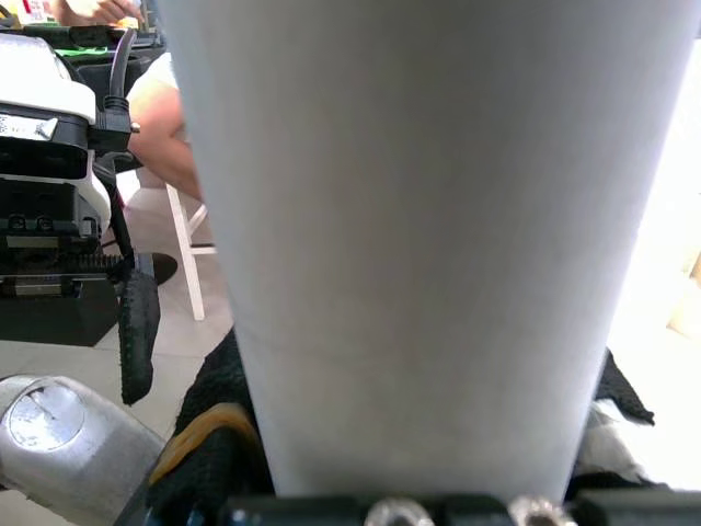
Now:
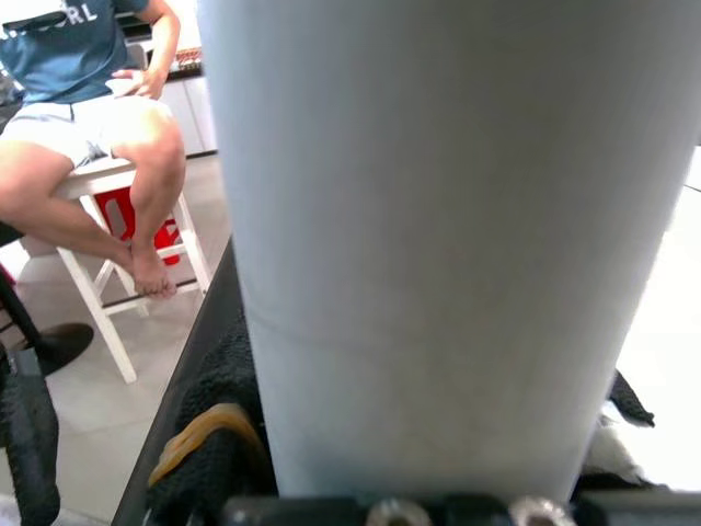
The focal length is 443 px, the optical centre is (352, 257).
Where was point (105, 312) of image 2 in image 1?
[192, 252]
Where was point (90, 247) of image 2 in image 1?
[194, 189]
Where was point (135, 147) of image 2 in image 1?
hidden
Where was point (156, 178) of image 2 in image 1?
hidden
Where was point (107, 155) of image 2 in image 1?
hidden
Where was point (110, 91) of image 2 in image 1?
hidden
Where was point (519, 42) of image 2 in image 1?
out of view
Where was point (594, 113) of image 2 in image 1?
out of view
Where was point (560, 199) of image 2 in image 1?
out of view
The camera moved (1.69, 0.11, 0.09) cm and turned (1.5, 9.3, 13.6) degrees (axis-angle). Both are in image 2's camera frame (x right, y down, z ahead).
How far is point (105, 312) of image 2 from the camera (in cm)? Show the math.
Match in image 1: (192, 252)
Lens distortion: small
Without the rotation = (192, 252) rotated by (-1.5, -9.3, -13.6) degrees = (110, 313)
Disparity in x = 110 − 105 = 5 px, too small to triangulate
Depth by eye ≈ 124.0 cm
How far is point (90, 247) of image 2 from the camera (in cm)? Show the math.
Match in image 1: (194, 189)
Lens distortion: small
Without the rotation = (194, 189) rotated by (-1.5, -9.3, -13.6) degrees = (97, 247)
Disparity in x = 97 − 90 = 7 px, too small to triangulate
Depth by eye ≈ 104.5 cm
